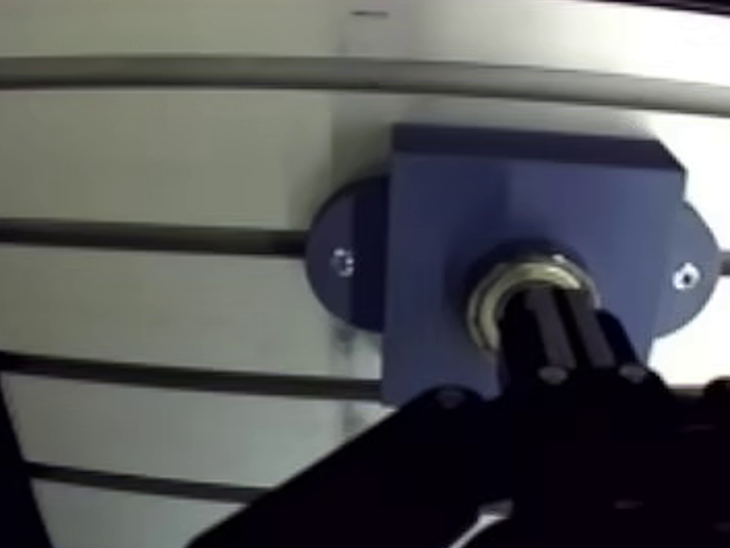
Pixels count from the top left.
Query: Compute the norm of the vector from the slotted table at pixel <164, 158> to the blue housing at pixel <520, 240>. Measure in inches. Round it. Answer in JSON.
Result: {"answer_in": 4}
Query: How far into the scene is the blue housing at pixel <520, 240>, counting from the camera? Measure in inches. Round it. Answer in JSON.
Result: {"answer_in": 8}
Query: What's the camera depth reading for the slotted table at pixel <164, 158>? Measure in inches. Round it. Answer in JSON.
Result: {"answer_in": 9}
Query: Check whether the distance from the camera to the surface at <362, 296> is below 6.4 inches. Answer in JSON.
Result: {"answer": false}
Query: the depth at the surface at <598, 333>? Measure in inches. Round it. Answer in JSON.
Result: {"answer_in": 6}
